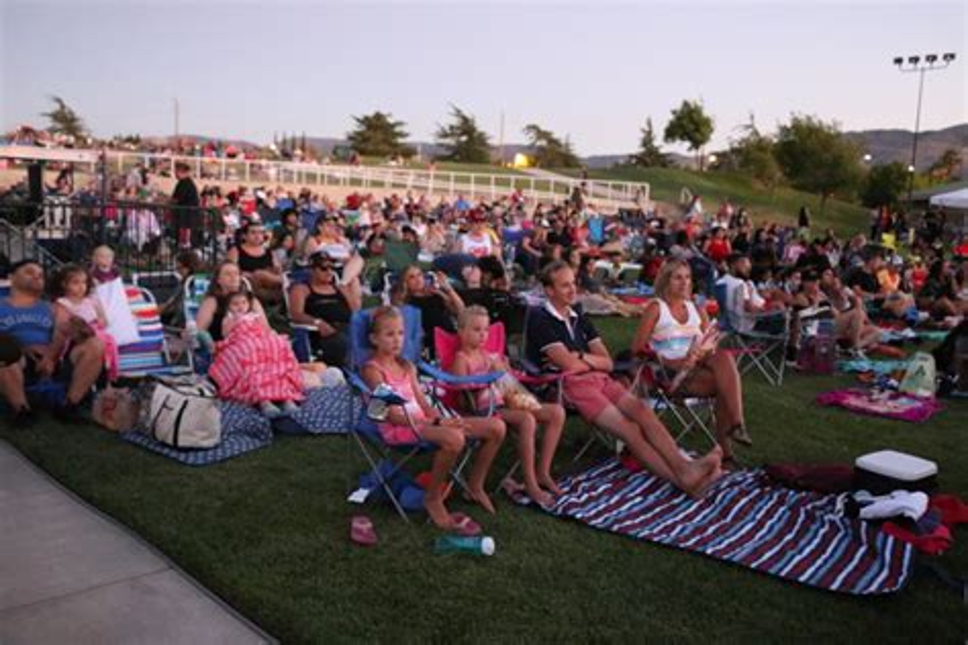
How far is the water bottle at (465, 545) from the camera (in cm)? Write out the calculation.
Opposite edges: (435, 540), (496, 546)
True span ≈ 27.6 cm
Span in the image = sqrt((496 - 435)^2 + (546 - 540)^2) = 61 px
Focal length ≈ 870 px
Depth = focal length * true span / span in the image = 870 * 27.6 / 61 = 393.6 cm
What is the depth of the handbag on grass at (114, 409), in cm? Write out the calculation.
Opposite edges: (91, 410), (137, 410)
True span ≈ 29.6 cm
Span in the image = 137 - 91 = 46 px
Depth = focal length * true span / span in the image = 870 * 29.6 / 46 = 559.8 cm
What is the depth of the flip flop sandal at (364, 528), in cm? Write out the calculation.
Opposite edges: (363, 515), (363, 545)
True span ≈ 13.6 cm
Span in the image = 545 - 515 = 30 px
Depth = focal length * true span / span in the image = 870 * 13.6 / 30 = 394.4 cm
